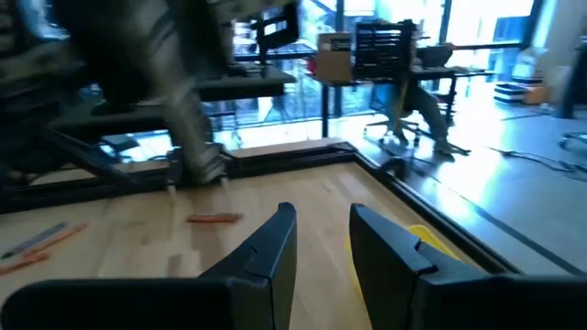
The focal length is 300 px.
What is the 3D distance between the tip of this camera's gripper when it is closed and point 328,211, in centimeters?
43.0

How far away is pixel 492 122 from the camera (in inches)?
150.37

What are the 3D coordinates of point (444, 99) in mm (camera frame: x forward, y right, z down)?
(3316, 1625, -732)

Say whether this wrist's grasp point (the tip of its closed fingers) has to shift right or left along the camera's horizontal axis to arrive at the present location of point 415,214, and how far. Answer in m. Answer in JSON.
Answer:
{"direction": "right", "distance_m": 0.191}

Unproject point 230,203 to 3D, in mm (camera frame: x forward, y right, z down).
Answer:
(563, -130, 72)

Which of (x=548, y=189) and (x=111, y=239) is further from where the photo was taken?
(x=548, y=189)

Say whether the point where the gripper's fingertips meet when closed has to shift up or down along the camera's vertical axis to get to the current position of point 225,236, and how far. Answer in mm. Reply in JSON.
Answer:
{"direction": "down", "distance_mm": 95}

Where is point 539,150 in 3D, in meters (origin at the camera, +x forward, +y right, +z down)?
(2.946, 2.407, -0.140)

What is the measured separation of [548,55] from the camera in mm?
4375

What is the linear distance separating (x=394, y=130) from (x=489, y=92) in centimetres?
278.0

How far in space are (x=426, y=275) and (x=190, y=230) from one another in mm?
482

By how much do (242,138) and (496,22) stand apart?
405.3 cm

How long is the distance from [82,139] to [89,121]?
66 millimetres

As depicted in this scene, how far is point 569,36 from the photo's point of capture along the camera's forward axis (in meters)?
4.310

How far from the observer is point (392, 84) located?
269.9 centimetres

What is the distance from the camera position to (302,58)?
3.305m

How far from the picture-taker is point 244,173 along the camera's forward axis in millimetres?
663

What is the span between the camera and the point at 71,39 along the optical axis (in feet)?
0.456

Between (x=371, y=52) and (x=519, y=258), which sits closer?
(x=519, y=258)

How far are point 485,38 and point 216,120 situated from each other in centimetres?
403.3

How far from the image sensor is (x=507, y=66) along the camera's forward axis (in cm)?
465.3

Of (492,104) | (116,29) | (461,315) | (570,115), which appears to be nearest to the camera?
(461,315)

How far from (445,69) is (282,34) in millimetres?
2875

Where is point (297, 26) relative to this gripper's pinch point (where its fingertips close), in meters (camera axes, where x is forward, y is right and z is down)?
(0.086, -0.012, -0.110)

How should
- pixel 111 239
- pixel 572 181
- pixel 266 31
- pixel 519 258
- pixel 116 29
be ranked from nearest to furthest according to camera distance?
pixel 116 29 < pixel 266 31 < pixel 111 239 < pixel 519 258 < pixel 572 181

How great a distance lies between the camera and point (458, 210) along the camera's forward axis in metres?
2.097
